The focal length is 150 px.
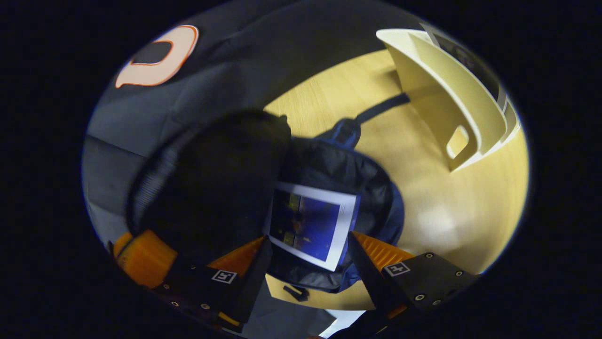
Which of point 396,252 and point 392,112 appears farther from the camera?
point 392,112

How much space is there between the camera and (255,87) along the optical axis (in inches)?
15.15

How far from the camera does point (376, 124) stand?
265mm

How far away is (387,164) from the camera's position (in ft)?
0.79

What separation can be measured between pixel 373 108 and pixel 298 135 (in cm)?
21.3

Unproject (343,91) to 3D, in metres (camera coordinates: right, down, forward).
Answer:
(0.111, -0.250, 0.340)

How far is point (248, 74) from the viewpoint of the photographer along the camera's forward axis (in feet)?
1.04

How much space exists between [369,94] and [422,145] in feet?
0.61

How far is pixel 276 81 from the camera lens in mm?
395

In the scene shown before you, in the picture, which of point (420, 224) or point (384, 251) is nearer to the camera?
point (384, 251)

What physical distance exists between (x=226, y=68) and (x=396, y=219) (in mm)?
544

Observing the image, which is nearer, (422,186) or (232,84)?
(422,186)

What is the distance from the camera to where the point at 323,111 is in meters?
0.37

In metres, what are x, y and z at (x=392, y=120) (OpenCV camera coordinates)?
(0.182, -0.120, 0.247)

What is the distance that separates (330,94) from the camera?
0.36 metres

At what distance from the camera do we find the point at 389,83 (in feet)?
0.86

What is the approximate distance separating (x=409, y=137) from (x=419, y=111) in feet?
0.25

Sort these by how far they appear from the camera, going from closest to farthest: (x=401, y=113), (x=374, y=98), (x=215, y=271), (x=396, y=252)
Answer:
(x=215, y=271) → (x=396, y=252) → (x=401, y=113) → (x=374, y=98)

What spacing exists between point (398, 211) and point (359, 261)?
162 mm

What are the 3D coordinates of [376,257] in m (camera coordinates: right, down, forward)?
(0.056, 0.071, 0.085)

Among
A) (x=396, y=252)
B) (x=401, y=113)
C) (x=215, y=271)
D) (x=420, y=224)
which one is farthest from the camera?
(x=401, y=113)

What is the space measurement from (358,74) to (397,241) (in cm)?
47.5

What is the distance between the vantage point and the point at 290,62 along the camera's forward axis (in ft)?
1.08
